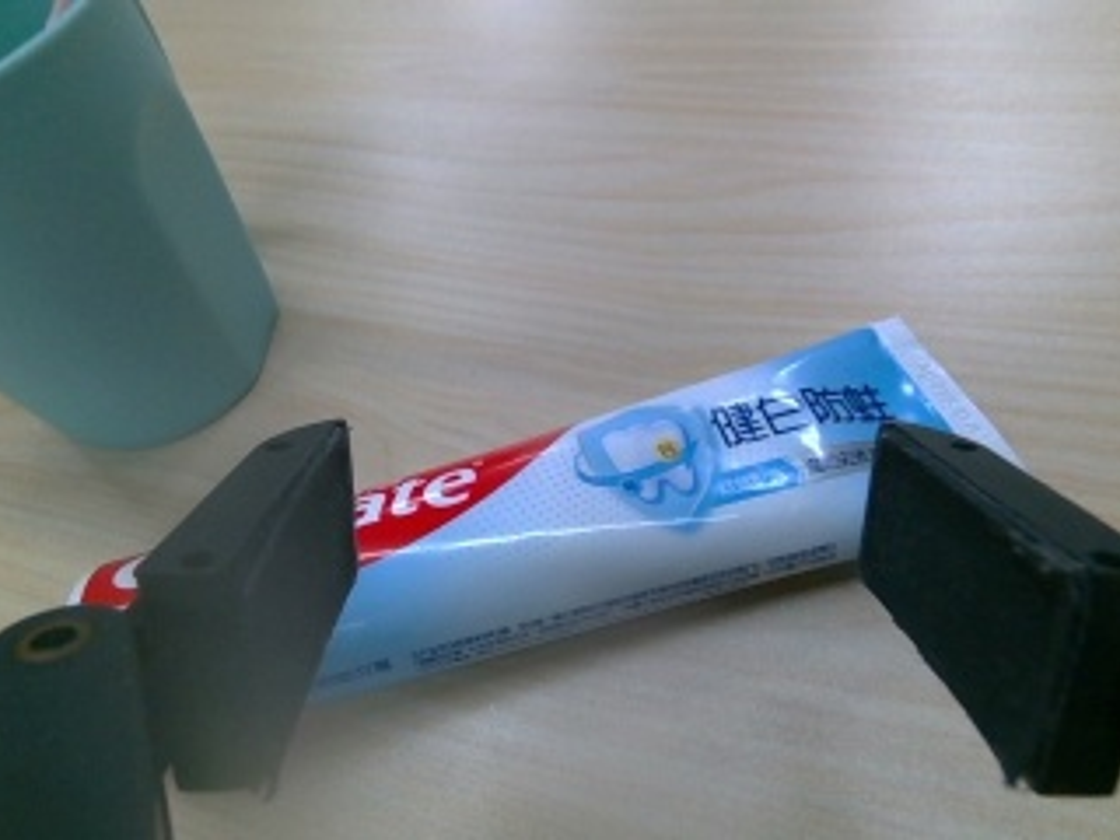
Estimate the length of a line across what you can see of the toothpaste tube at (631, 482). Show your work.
Actual span: about 4.1 cm
Edge pixels: (609, 414), (672, 604)
Span in the image = sqrt((672 - 609)^2 + (604 - 414)^2) = 200 px
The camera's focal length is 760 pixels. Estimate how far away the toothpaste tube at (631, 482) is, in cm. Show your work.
Depth = focal length * actual span / span in the image = 760 * 4.1 / 200 = 15.6 cm
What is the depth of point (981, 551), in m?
0.075
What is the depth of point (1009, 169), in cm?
21.9
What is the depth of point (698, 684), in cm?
15.0
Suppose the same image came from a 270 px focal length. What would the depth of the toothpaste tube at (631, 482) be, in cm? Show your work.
Depth = focal length * actual span / span in the image = 270 * 4.1 / 200 = 5.5 cm
